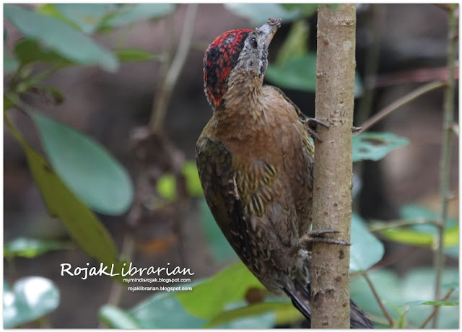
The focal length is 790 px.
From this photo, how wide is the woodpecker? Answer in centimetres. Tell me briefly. Somewhere near 9.9 centimeters.
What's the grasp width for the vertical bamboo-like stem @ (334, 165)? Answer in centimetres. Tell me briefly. Around 2.5 centimeters across.
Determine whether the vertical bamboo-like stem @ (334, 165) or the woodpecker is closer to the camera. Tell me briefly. Looks like the vertical bamboo-like stem.
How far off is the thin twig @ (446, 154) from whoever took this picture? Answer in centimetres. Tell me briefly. 66.3 centimeters from the camera.
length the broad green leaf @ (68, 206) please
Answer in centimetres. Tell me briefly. Best guess, 16.1 centimeters.
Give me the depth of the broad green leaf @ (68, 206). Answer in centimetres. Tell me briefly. It's about 65.3 centimeters away.
